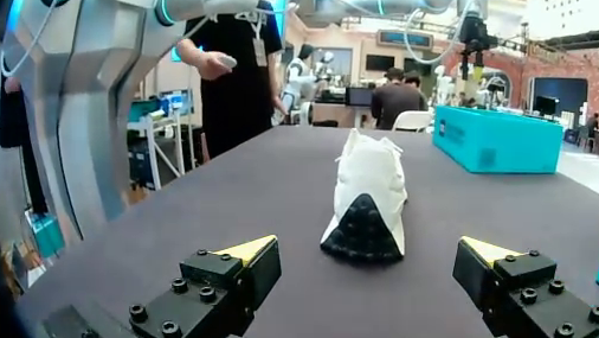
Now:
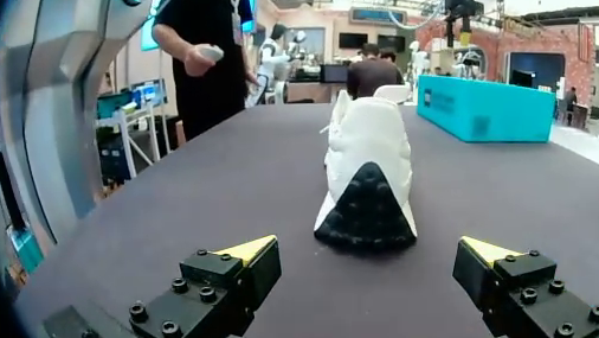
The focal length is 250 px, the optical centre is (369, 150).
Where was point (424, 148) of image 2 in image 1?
[430, 178]
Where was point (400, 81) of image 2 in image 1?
[423, 106]
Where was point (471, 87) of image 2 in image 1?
[481, 120]
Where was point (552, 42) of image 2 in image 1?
[575, 66]
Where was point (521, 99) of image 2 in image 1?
[528, 131]
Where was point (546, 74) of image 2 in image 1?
[569, 99]
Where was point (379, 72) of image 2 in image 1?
[402, 97]
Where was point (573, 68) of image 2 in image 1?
[595, 93]
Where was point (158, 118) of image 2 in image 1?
[184, 126]
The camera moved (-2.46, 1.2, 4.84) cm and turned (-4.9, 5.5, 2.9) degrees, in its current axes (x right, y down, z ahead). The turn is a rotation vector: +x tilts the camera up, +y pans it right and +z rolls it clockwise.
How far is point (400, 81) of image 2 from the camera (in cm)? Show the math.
Same point in image 1: (423, 106)
Lens distortion: small
With the camera's turn undone = (423, 106) rotated by (4.9, -5.5, -2.9) degrees = (396, 82)
Disparity in x = 396 − 400 = -4 px, too small to triangulate
Estimated depth ≈ 226.3 cm
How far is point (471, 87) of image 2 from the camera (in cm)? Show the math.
Same point in image 1: (481, 120)
Lens distortion: too large to triangulate
Estimated depth ≈ 50.2 cm
